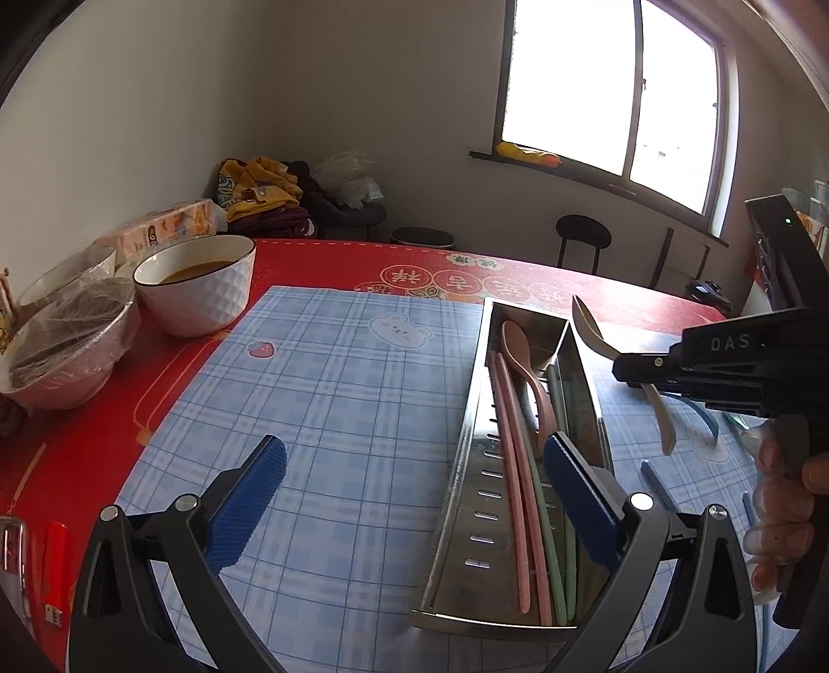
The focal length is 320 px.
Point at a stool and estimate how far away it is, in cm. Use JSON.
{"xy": [421, 237], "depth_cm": 110.3}
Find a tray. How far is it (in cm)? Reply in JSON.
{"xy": [467, 594], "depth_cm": 12.5}
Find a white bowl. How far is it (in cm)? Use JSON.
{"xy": [194, 307], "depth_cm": 24.9}
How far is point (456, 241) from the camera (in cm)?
123.6
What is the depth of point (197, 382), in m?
0.230
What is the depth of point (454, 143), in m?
1.030
